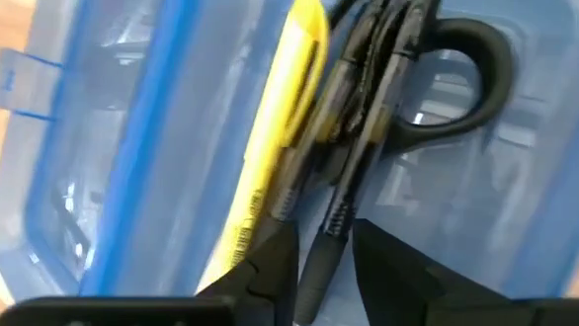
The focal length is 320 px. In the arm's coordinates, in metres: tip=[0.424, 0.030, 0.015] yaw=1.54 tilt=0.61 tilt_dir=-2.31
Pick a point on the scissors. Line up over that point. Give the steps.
Scissors: at (460, 80)
Spot straight below the gripper: (326, 230)
Error right in the image ≈ 0.042 m
Error up in the image ≈ 0.051 m
Image right, in the arm's axes = (cos(yaw), sin(yaw)) = (cos(1.54), sin(1.54)) = (0.031, 1.000)
Image up, in the arm's axes = (-sin(yaw), cos(yaw)) = (-1.000, 0.031)
Move = error right × image right + error up × image up = 0.042 × (0.031, 1.000) + 0.051 × (-1.000, 0.031) = (-0.050, 0.044) m
Target = tip + move = (0.424, 0.030) + (-0.050, 0.044) = (0.374, 0.074) m
Distance to move = √((-0.050)² + 0.044²) = 0.067 m
Lined up to begin with (within 0.02 m)? 0.067 ≥ 0.02, so no
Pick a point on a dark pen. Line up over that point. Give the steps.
Dark pen: at (347, 185)
Spot straight below the gripper: (326, 230)
Error right in the image ≈ 0.009 m
Error up in the image ≈ 0.015 m
Image right, in the arm's axes = (cos(yaw), sin(yaw)) = (cos(1.54), sin(1.54)) = (0.031, 1.000)
Image up, in the arm's axes = (-sin(yaw), cos(yaw)) = (-1.000, 0.031)
Move = error right × image right + error up × image up = 0.009 × (0.031, 1.000) + 0.015 × (-1.000, 0.031) = (-0.015, 0.009) m
Target = tip + move = (0.424, 0.030) + (-0.015, 0.009) = (0.409, 0.039) m
Distance to move = √((-0.015)² + 0.009²) = 0.017 m
Lined up to begin with (within 0.02 m)? 0.017 < 0.02, so yes
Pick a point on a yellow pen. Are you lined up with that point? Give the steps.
Yellow pen: at (278, 145)
Spot straight below the gripper: (326, 230)
Error right in the image ≈ -0.016 m
Error up in the image ≈ 0.030 m
Image right, in the arm's axes = (cos(yaw), sin(yaw)) = (cos(1.54), sin(1.54)) = (0.031, 1.000)
Image up, in the arm's axes = (-sin(yaw), cos(yaw)) = (-1.000, 0.031)
Move = error right × image right + error up × image up = -0.016 × (0.031, 1.000) + 0.030 × (-1.000, 0.031) = (-0.030, -0.015) m
Target = tip + move = (0.424, 0.030) + (-0.030, -0.015) = (0.394, 0.015) m
Distance to move = √((-0.030)² + (-0.015)²) = 0.034 m
Lined up (within 0.02 m)? 0.034 ≥ 0.02, so no
